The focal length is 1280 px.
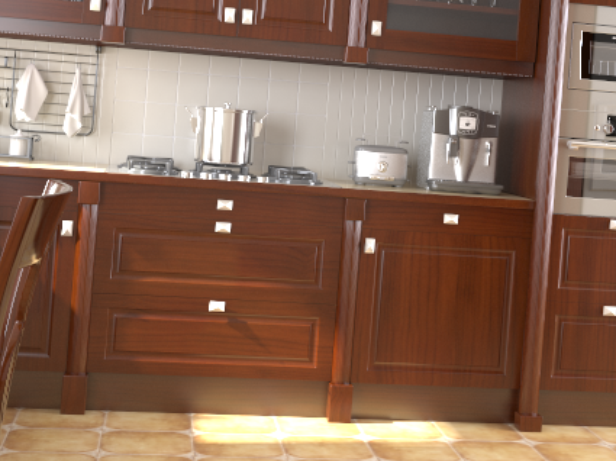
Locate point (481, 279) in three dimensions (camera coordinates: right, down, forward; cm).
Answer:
(62, 17, 456)

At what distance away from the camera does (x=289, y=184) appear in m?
4.40

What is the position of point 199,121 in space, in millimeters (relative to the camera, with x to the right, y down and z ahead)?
(-390, -396, 4643)

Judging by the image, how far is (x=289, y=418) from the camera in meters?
4.53

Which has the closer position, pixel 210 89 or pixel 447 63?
pixel 447 63

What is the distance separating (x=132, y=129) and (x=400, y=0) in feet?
3.81

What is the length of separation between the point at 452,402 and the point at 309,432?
1.90 ft

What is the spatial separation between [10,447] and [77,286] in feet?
2.08

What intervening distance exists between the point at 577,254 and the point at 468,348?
519 millimetres

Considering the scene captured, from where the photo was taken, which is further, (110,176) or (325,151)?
(325,151)

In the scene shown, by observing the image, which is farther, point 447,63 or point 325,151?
point 325,151

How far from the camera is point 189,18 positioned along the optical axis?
4475 mm

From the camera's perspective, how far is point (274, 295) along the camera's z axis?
176 inches

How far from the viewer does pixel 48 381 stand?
444 centimetres

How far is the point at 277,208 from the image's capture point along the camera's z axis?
4.45 metres

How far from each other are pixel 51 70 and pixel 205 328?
1.20m

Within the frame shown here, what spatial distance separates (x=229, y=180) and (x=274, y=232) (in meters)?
0.24

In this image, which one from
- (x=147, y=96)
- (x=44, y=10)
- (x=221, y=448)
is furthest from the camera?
(x=147, y=96)

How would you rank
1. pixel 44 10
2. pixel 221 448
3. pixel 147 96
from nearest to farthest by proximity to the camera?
1. pixel 221 448
2. pixel 44 10
3. pixel 147 96

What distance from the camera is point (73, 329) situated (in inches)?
173

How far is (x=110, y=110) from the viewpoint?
493 cm

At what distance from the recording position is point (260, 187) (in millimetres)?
4393

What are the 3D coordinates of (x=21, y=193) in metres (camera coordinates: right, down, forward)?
(-0.95, -0.13, 4.35)
